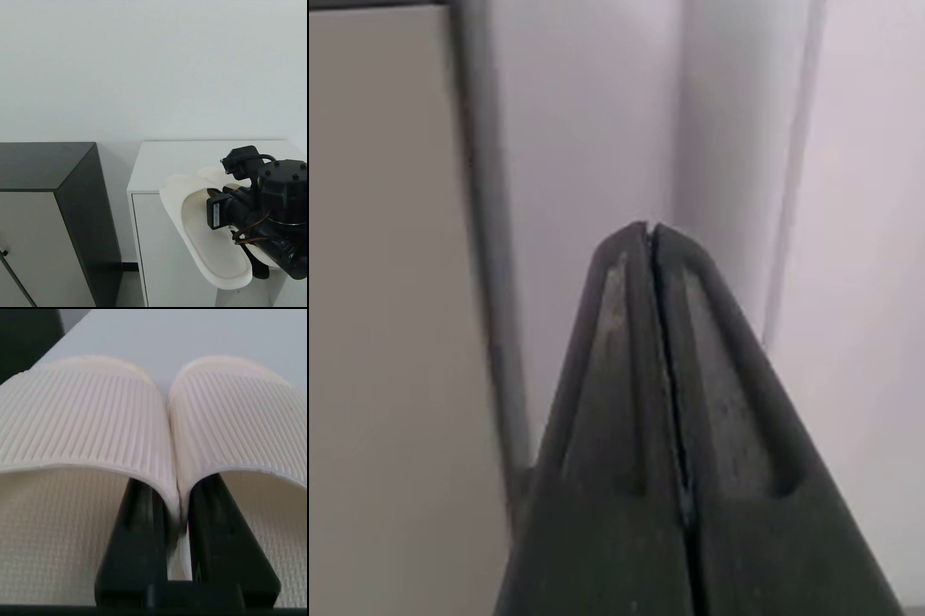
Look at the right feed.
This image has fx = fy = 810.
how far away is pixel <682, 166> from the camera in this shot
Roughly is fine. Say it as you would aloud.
seventy centimetres
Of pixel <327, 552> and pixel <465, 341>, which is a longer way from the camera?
pixel <327, 552>
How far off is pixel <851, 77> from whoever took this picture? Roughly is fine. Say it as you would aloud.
forty-one centimetres
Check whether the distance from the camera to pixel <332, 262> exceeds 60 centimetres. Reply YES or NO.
NO
